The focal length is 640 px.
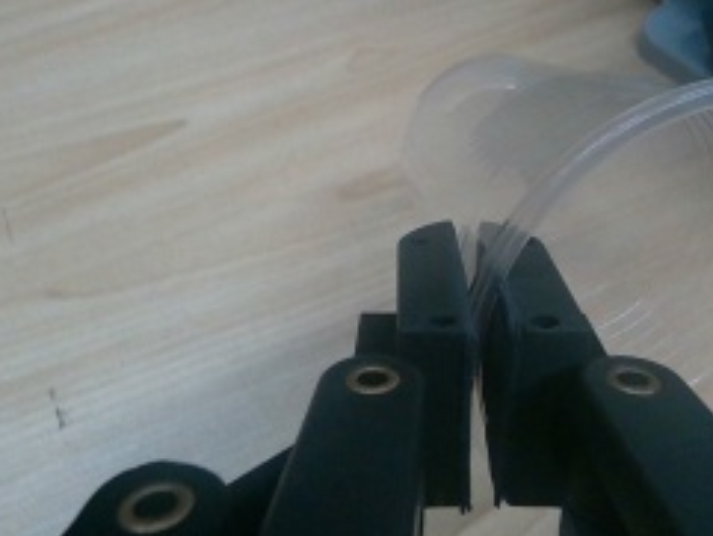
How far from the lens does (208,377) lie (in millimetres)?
178

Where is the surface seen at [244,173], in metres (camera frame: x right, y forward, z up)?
(-0.037, 0.217, 0.032)

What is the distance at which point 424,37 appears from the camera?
10.07 inches

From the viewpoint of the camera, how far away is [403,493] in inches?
2.23

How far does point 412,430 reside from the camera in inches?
2.55

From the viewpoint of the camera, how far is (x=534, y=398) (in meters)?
0.08

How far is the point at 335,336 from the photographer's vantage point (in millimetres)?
184

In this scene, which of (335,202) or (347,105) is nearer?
(335,202)

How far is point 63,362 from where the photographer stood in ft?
0.59

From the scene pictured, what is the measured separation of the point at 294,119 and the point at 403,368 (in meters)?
0.17

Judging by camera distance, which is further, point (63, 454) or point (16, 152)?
point (16, 152)

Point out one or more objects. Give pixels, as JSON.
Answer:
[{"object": "clear plastic cup", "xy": [667, 244]}]

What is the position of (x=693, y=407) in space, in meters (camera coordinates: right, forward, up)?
(0.036, 0.066, -0.015)

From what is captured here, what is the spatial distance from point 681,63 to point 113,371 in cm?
22.4

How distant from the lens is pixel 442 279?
3.70 inches

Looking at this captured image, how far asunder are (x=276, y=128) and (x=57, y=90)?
0.270ft

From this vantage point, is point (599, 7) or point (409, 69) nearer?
point (409, 69)

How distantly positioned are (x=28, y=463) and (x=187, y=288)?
6.0 centimetres
